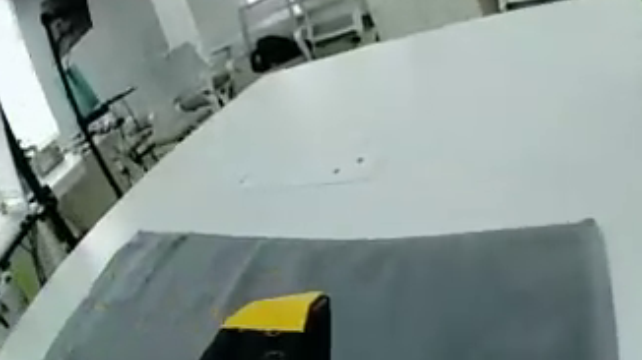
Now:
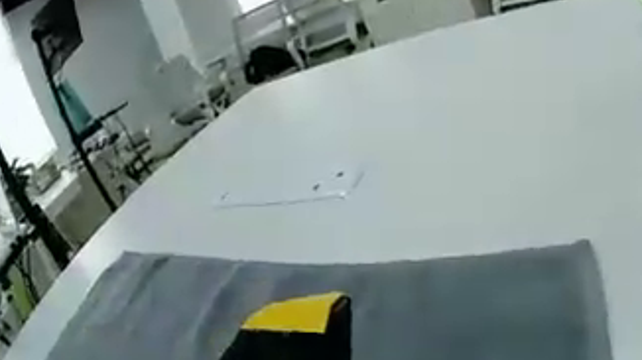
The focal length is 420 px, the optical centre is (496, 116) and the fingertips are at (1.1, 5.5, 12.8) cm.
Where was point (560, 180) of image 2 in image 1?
[567, 167]
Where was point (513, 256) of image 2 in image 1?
[526, 232]
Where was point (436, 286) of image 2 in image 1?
[456, 258]
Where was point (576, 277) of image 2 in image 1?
[583, 252]
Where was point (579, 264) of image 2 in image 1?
[586, 240]
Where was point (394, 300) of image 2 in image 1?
[415, 272]
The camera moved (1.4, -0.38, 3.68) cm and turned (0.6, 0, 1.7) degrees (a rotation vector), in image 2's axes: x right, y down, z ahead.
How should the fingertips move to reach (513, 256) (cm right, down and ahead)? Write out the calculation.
Same point in image 1: (526, 232)
Lens distortion: too large to triangulate
Depth ~ 28.9 cm
Right of the camera ~ 1.2 cm
Down from the camera ~ 10.1 cm
From the fingertips = (right, down, depth) - fingertips = (1.2, 10.1, 28.9) - (1.1, 5.5, 12.8) = (0.1, 4.6, 16.1) cm
Between the fingers? no
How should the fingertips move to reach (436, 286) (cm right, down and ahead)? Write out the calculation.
Same point in image 1: (456, 258)
Lens distortion: too large to triangulate
Depth ~ 28.2 cm
Right of the camera ~ -4.3 cm
Down from the camera ~ 12.2 cm
From the fingertips = (right, down, depth) - fingertips = (-4.3, 12.2, 28.2) - (1.1, 5.5, 12.8) = (-5.4, 6.7, 15.4) cm
Between the fingers? no
